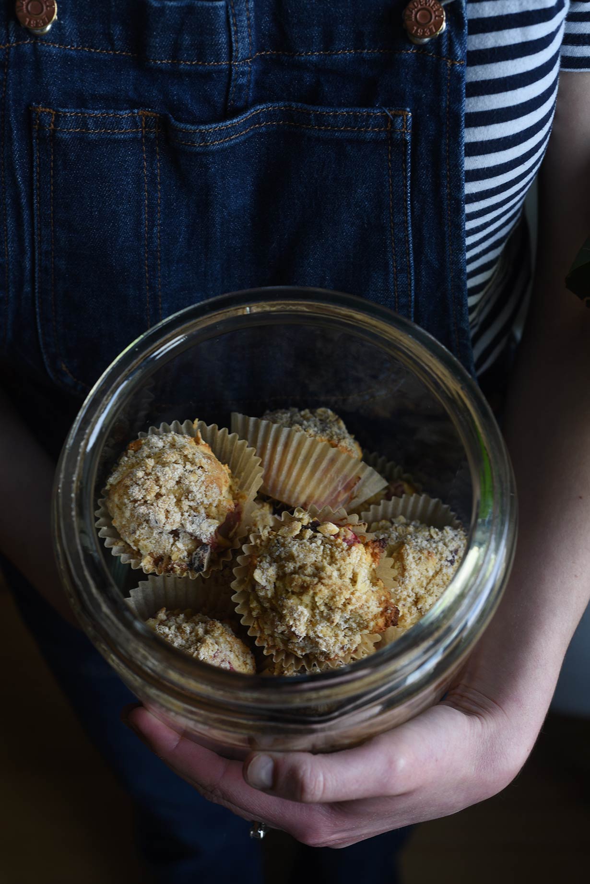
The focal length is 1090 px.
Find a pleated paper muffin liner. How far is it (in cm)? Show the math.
Location: (224, 454)
Edge pixels: (119, 557), (250, 447)
Span in pixels = sqrt((250 - 119)^2 + (557 - 447)^2) = 171 px
Physical span: about 5.5 cm
Distance from the camera = focal length * physical span / span in pixels = 1090 * 5.5 / 171 = 35.1 cm
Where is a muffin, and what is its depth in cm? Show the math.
Location: (313, 587)
Edge pixels: (241, 557), (396, 620)
Span in pixels = sqrt((396 - 241)^2 + (620 - 557)^2) = 167 px
Physical span: about 5.0 cm
Distance from the camera = focal length * physical span / span in pixels = 1090 * 5.0 / 167 = 32.6 cm
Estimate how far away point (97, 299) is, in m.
0.422
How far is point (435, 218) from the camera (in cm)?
39.8
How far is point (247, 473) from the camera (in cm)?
35.4
